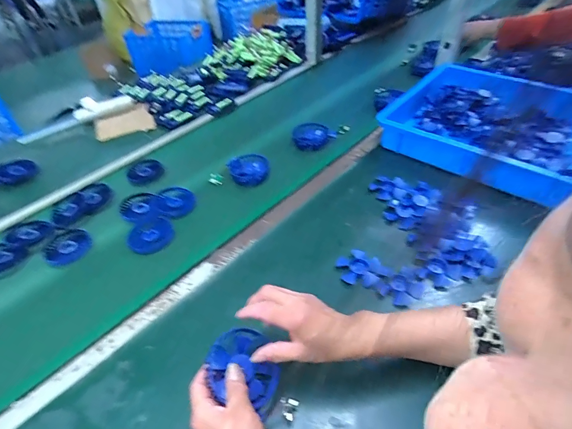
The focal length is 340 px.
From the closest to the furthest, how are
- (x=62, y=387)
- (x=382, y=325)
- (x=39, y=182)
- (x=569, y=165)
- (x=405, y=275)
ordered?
1. (x=382, y=325)
2. (x=62, y=387)
3. (x=405, y=275)
4. (x=569, y=165)
5. (x=39, y=182)

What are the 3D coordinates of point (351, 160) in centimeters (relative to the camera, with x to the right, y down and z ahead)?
(15.0, -12.5, 80.3)

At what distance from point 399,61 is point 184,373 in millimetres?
1089

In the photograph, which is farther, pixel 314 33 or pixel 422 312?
pixel 314 33

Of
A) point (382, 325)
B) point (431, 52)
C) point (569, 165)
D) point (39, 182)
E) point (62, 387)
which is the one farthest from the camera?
point (431, 52)

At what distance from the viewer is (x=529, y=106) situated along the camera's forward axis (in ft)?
2.727

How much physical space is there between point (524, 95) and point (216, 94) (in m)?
0.833

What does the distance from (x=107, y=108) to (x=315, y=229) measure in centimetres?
79.4

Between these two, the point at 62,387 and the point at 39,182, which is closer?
the point at 62,387

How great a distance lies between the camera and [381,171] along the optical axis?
76.0cm

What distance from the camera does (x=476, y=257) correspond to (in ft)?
1.874

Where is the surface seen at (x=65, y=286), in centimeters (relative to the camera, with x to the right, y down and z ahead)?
(-39.6, 12.9, 60.0)

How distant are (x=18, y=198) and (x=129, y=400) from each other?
0.598m

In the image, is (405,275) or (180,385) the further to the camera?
(405,275)

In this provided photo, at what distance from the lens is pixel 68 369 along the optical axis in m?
0.481

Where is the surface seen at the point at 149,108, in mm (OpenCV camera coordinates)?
(-414, -319, 1020)

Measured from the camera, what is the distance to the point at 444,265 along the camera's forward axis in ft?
1.878

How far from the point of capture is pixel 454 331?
1.366ft

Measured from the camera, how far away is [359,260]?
586mm

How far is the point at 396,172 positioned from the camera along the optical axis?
748mm

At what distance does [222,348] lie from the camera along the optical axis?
0.413 m

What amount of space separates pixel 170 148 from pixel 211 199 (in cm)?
25.0

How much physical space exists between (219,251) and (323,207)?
22.1 cm
